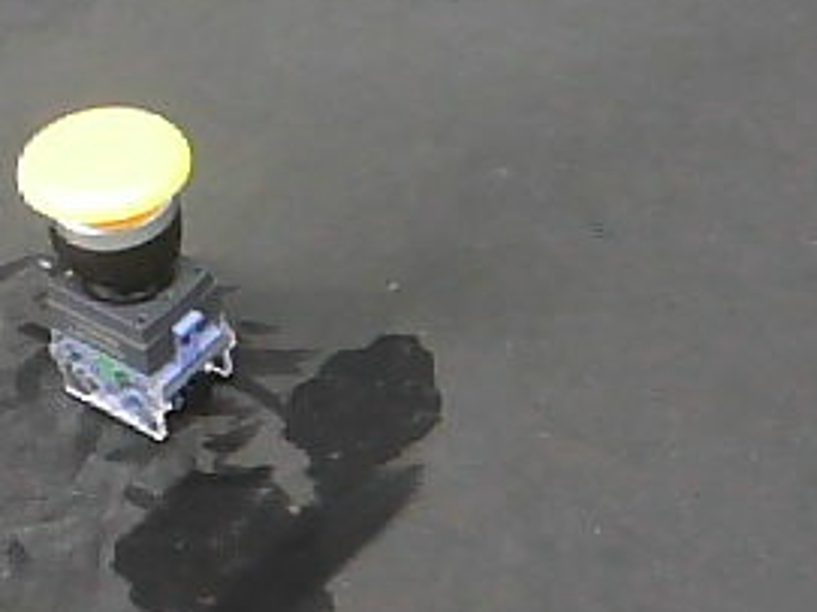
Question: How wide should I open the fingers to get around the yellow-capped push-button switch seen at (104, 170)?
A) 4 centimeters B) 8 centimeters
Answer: A

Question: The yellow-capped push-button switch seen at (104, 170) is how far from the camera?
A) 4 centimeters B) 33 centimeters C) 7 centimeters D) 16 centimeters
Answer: B

